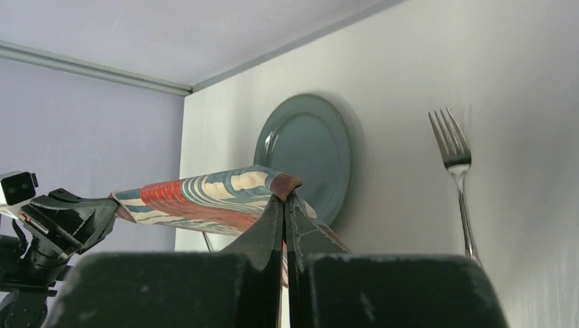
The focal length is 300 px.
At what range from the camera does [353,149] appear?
394mm

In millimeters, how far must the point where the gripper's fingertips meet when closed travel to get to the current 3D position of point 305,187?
304

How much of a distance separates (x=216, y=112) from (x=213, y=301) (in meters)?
0.712

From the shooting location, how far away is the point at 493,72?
27.7cm

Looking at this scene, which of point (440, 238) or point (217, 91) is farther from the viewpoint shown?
point (217, 91)

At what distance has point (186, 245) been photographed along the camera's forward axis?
0.793 m

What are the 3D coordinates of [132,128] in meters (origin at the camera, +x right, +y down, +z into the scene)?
(-0.428, -0.102, 0.807)

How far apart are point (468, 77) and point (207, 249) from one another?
613 mm

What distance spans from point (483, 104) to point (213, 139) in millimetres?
566

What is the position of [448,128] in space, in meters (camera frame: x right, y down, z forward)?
(0.164, -0.038, 0.301)

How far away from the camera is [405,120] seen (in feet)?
1.121

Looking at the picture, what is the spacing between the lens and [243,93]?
621 millimetres

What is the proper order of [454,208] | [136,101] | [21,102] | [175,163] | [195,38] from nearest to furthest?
[454,208] → [195,38] → [21,102] → [136,101] → [175,163]

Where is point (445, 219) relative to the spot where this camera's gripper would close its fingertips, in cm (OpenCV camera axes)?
(16.3, 3.8, 15.2)

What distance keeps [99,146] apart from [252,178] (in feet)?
2.504

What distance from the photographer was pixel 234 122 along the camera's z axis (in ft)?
2.106

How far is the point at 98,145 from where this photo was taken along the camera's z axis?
0.756 m

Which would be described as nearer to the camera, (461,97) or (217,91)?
(461,97)

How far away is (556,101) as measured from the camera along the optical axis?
242 millimetres

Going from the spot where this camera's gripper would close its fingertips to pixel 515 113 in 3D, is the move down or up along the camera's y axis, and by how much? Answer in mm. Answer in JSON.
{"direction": "up", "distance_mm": 63}

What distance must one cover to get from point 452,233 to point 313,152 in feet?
0.705

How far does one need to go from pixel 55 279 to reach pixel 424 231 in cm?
55.0

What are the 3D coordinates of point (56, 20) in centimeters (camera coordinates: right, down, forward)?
(-39.9, -25.0, 50.4)

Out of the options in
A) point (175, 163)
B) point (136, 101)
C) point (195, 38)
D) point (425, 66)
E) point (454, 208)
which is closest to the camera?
point (454, 208)

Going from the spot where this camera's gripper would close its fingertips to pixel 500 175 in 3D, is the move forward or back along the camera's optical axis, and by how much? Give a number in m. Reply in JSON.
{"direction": "forward", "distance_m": 0.119}

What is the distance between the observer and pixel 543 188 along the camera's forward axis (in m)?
0.245
